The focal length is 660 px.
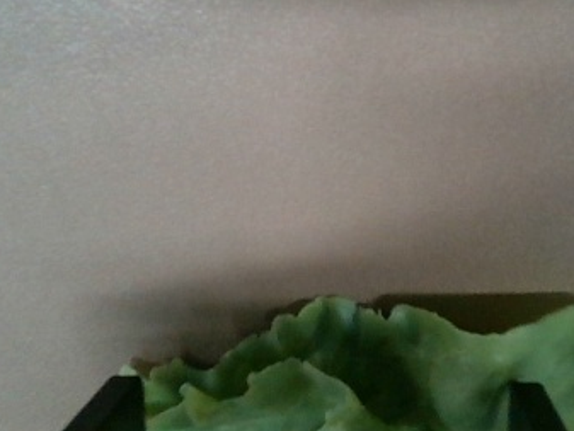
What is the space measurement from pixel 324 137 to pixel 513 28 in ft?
0.145

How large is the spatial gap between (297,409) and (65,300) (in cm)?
6.0

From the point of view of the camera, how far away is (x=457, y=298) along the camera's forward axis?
0.150m

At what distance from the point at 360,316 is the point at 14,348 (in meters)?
0.085

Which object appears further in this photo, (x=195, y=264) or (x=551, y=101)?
(x=195, y=264)

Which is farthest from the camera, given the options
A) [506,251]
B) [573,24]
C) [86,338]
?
[86,338]

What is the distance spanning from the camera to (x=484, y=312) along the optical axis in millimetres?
151

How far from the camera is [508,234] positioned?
5.58 inches

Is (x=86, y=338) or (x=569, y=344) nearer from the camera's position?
(x=569, y=344)

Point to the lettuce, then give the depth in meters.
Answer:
(416,425), 0.151 meters

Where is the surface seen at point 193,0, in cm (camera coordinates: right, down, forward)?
(-1.8, -4.2, 13.0)

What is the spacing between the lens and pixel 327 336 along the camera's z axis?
151 mm

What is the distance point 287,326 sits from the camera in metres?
0.152

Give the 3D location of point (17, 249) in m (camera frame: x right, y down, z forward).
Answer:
(-0.060, 0.007, 0.159)

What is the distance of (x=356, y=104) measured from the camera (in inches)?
5.29

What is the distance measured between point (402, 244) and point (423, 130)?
0.027 metres

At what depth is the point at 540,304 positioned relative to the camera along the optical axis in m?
0.148

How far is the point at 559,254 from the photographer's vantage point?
142 mm
